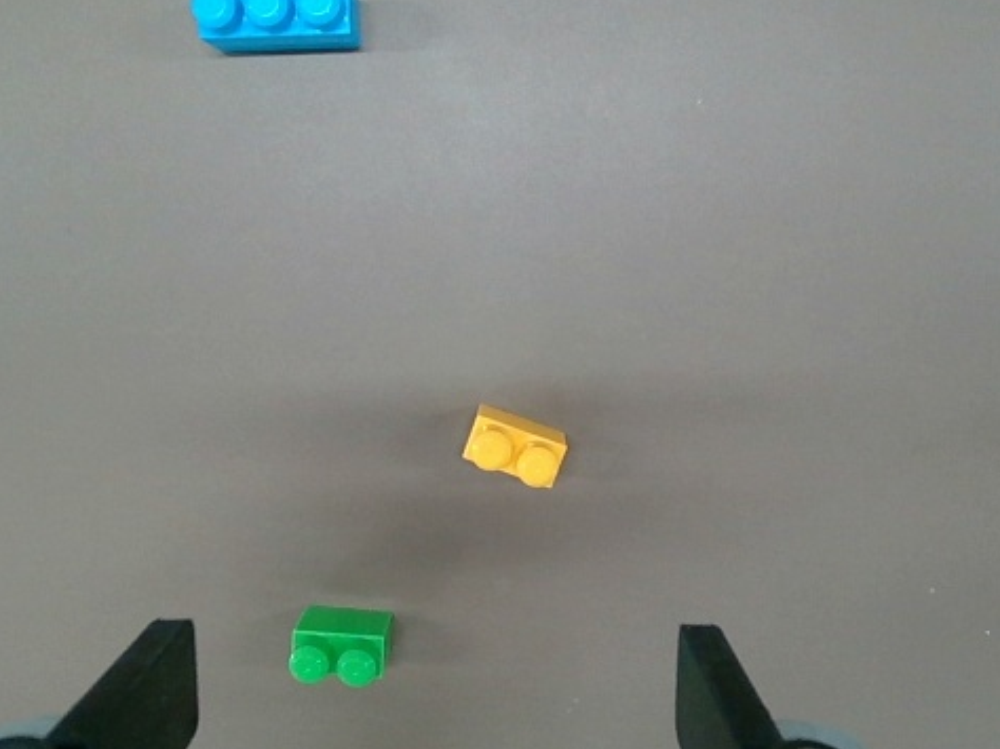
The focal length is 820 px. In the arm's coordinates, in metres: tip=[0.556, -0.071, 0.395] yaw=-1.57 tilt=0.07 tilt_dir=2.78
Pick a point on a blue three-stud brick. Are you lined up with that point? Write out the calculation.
Blue three-stud brick: pixel (277, 13)
Spot straight below the gripper: (491, 334)
Gap right in the picture: about -0.122 m
Gap up in the picture: about 0.202 m
Picture right, in the arm's axes = (cos(yaw), sin(yaw)) = (cos(-1.57), sin(-1.57)) = (0.001, -1.000)
Picture up, in the arm's axes = (-sin(yaw), cos(yaw)) = (1.000, 0.001)
Move = gap right * picture right + gap up * picture up = -0.122 * (0.001, -1.000) + 0.202 * (1.000, 0.001) = (0.202, 0.122) m
Goal = tip + move = (0.556, -0.071) + (0.202, 0.122) = (0.758, 0.051) m
Length of the move = sqrt(0.202^2 + 0.122^2) = 0.236 m
Lined up (within 0.02 m)? 0.236 >= 0.02, so no
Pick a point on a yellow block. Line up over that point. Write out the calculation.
Yellow block: pixel (517, 444)
Spot straight below the gripper: (491, 334)
Gap right in the picture: about 0.017 m
Gap up in the picture: about -0.065 m
Picture right, in the arm's axes = (cos(yaw), sin(yaw)) = (cos(-1.57), sin(-1.57)) = (0.001, -1.000)
Picture up, in the arm's axes = (-sin(yaw), cos(yaw)) = (1.000, 0.001)
Move = gap right * picture right + gap up * picture up = 0.017 * (0.001, -1.000) + (-0.065) * (1.000, 0.001) = (-0.065, -0.017) m
Goal = tip + move = (0.556, -0.071) + (-0.065, -0.017) = (0.491, -0.088) m
Length of the move = sqrt((-0.065)^2 + (-0.017)^2) = 0.067 m
Lined up before the move (within 0.02 m)? 0.067 >= 0.02, so no
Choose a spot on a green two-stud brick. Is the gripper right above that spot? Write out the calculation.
Green two-stud brick: pixel (342, 644)
Spot straight below the gripper: (491, 334)
Gap right in the picture: about -0.102 m
Gap up in the picture: about -0.202 m
Picture right, in the arm's axes = (cos(yaw), sin(yaw)) = (cos(-1.57), sin(-1.57)) = (0.001, -1.000)
Picture up, in the arm's axes = (-sin(yaw), cos(yaw)) = (1.000, 0.001)
Move = gap right * picture right + gap up * picture up = -0.102 * (0.001, -1.000) + (-0.202) * (1.000, 0.001) = (-0.202, 0.102) m
Goal = tip + move = (0.556, -0.071) + (-0.202, 0.102) = (0.354, 0.031) m
Length of the move = sqrt((-0.202)^2 + 0.102^2) = 0.226 m
Lined up (within 0.02 m)? 0.226 >= 0.02, so no
